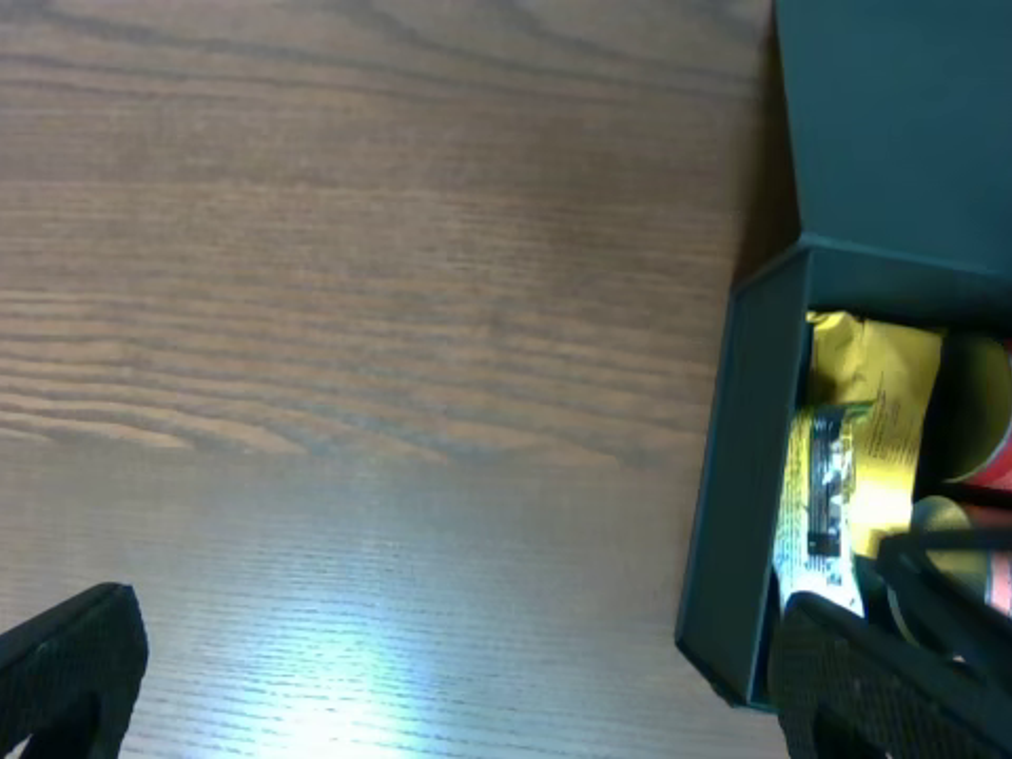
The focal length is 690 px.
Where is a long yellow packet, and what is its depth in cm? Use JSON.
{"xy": [876, 359], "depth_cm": 31.1}
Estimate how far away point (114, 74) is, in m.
0.379
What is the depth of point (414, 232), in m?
0.361
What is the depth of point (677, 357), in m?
0.348
